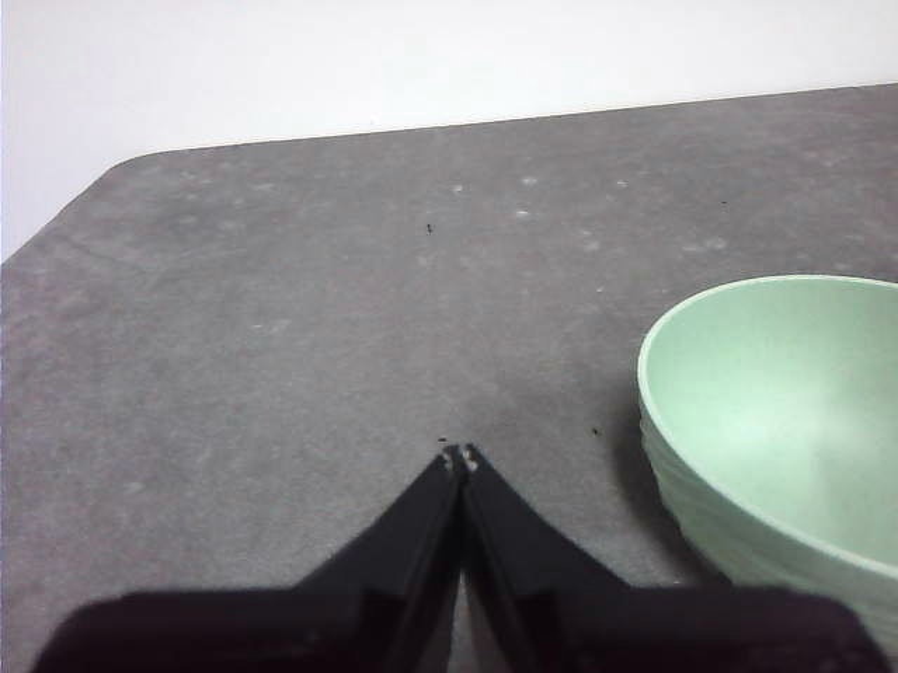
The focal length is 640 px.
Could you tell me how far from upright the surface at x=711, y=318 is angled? 20°
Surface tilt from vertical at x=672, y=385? 19°
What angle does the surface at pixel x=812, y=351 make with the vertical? 16°
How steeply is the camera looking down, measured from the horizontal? 34°
